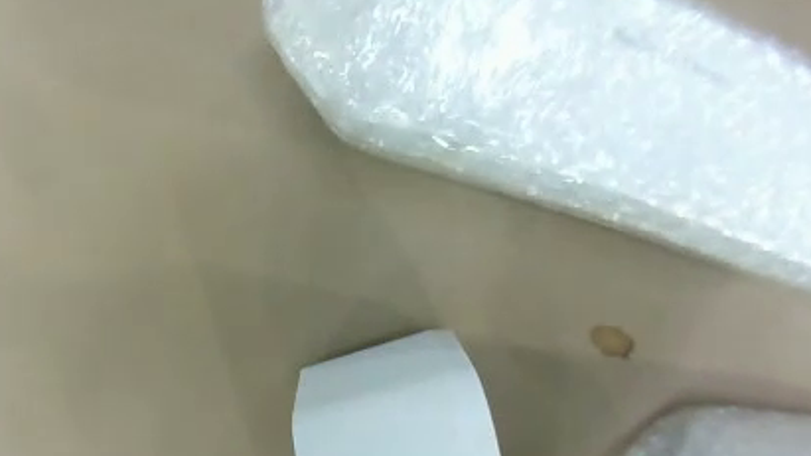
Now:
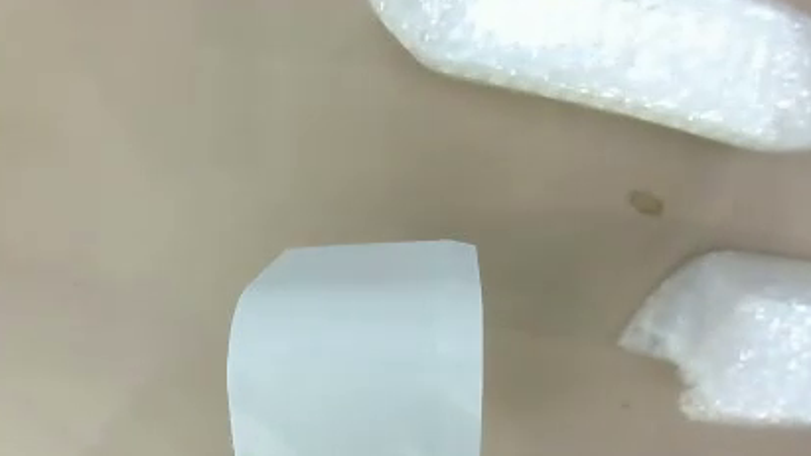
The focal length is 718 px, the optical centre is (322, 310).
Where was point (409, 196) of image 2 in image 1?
[289, 319]
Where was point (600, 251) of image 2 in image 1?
[547, 403]
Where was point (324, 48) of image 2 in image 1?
[185, 97]
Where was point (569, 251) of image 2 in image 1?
[505, 403]
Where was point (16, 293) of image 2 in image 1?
out of view
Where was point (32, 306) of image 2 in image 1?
out of view
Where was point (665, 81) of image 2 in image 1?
[715, 187]
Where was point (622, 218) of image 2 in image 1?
[580, 359]
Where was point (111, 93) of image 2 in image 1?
out of view
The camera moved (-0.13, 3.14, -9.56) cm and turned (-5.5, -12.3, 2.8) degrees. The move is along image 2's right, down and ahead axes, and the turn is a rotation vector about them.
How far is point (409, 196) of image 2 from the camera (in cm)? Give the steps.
In image 1: (289, 319)
Lens distortion: small
With the camera's turn undone = (289, 319) rotated by (5.5, 12.3, -2.8) degrees = (443, 247)
Disparity in y = 247 - 196 = 51 px
Pixels from centre = 247 - 310 = -63 px
Depth = (focal length * move down - pixels from centre * move ahead) / disparity = (718 * 3.14 - (-63) * (-9.56)) / 51 = (2254.52 - 602.28) / 51 = 1652.24 / 51 = 32.4 cm
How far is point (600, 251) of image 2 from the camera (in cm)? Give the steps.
In image 1: (547, 403)
Lens distortion: too large to triangulate
Depth by eye ~ 30.7 cm
